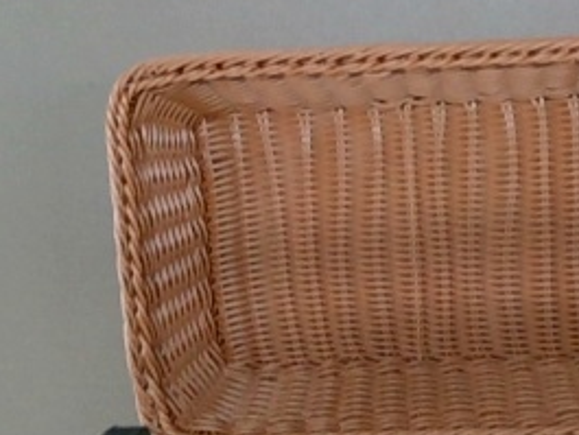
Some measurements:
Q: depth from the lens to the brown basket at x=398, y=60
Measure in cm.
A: 48.0
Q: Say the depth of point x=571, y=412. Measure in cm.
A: 50.4
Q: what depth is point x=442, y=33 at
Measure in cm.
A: 52.9
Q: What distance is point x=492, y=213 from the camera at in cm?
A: 54.0
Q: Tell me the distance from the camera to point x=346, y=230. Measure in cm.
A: 56.3
